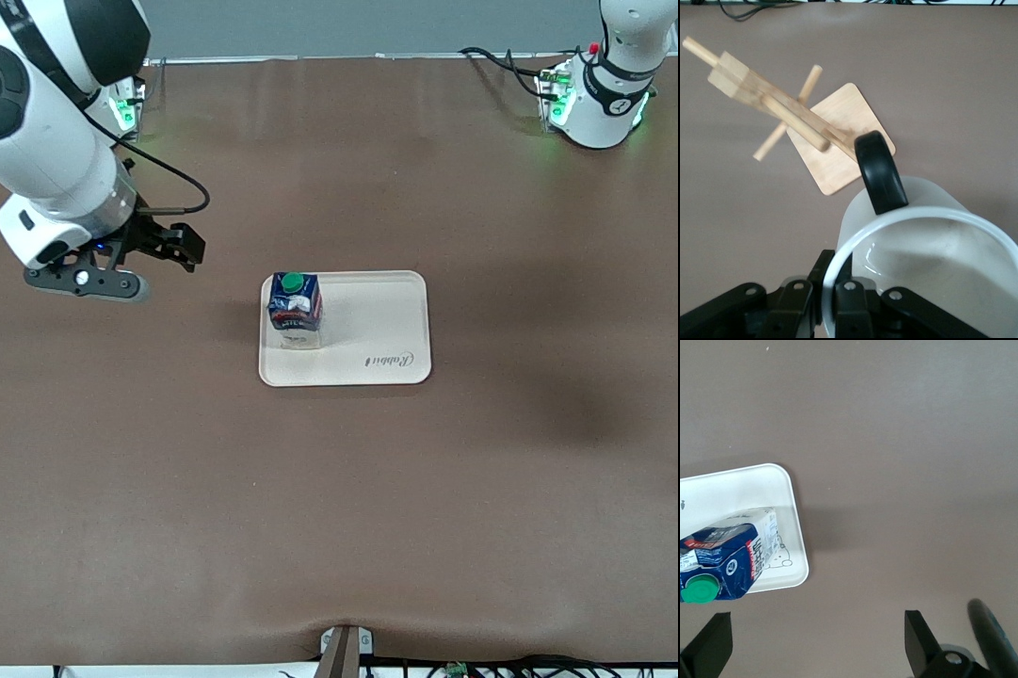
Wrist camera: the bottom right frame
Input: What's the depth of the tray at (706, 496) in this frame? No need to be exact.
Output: approximately 19 in
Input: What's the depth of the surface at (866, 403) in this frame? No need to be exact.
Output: approximately 18 in
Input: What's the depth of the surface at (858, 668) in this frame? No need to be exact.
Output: approximately 22 in
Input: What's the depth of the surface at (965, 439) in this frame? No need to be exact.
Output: approximately 18 in
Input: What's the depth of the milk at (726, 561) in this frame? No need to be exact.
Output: approximately 12 in
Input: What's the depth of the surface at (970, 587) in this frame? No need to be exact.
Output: approximately 21 in
